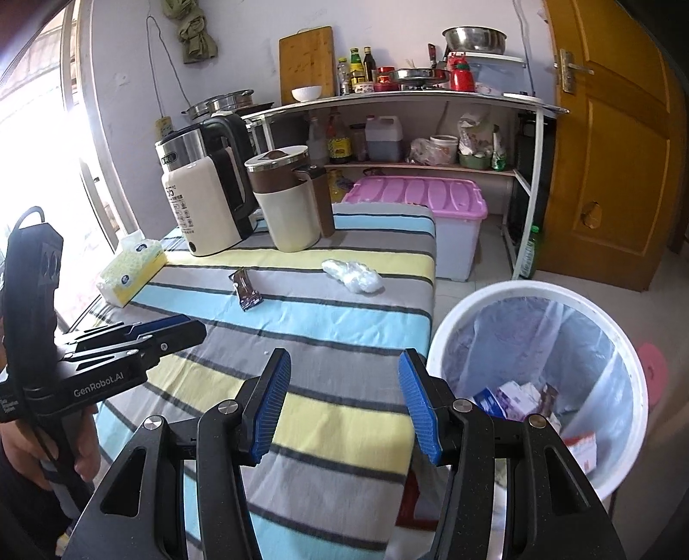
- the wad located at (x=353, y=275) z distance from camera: 27.4 centimeters
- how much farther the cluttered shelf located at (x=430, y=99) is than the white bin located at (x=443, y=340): 49.0 centimeters
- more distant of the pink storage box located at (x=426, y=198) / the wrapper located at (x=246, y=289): the pink storage box
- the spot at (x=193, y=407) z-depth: 19.7 centimeters
